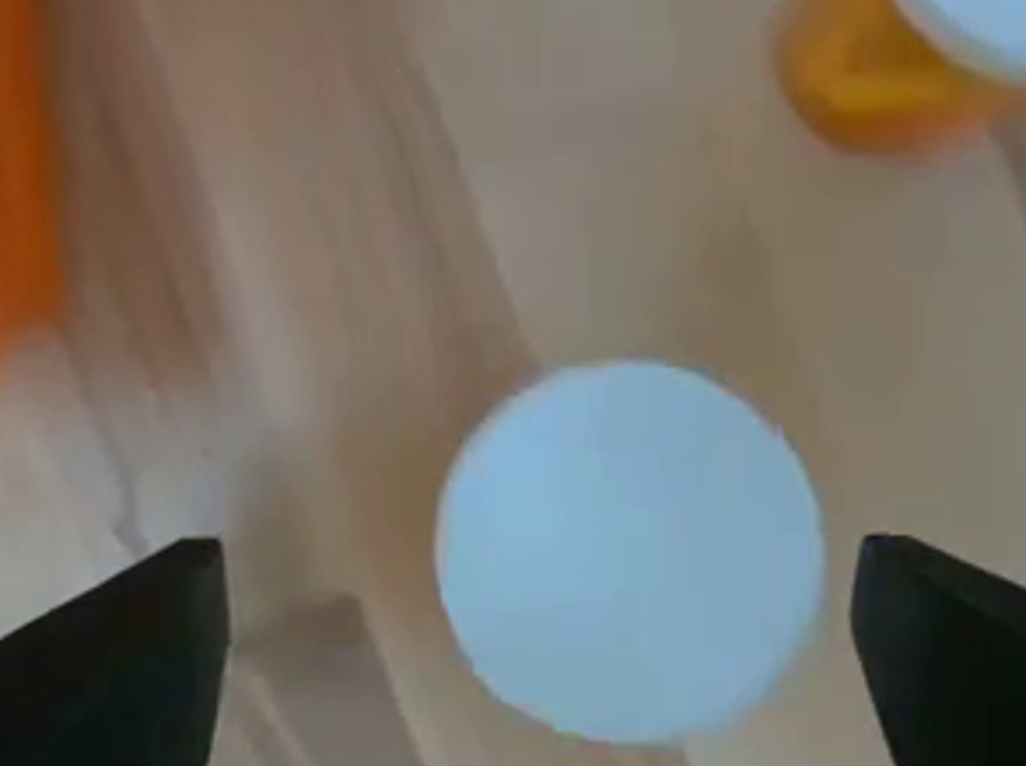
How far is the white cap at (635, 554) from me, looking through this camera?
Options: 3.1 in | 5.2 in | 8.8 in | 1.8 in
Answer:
5.2 in
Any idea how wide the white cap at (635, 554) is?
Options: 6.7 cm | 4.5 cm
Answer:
4.5 cm
